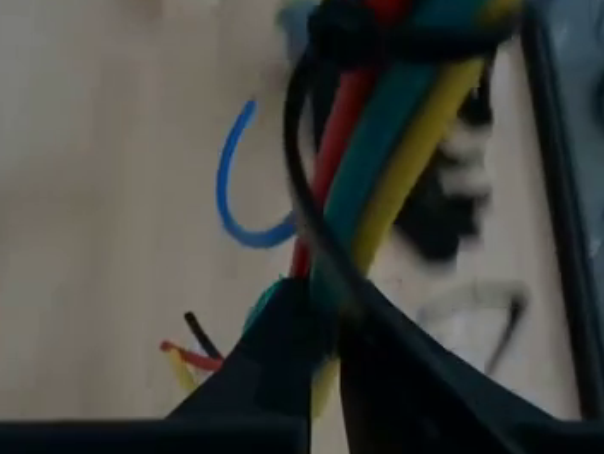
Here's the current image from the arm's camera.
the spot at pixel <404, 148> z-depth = 8.3 cm
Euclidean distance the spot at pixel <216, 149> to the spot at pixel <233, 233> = 6.1 cm
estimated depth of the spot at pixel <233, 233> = 38.1 cm
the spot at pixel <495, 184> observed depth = 48.6 cm
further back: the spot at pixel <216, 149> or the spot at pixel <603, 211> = the spot at pixel <603, 211>
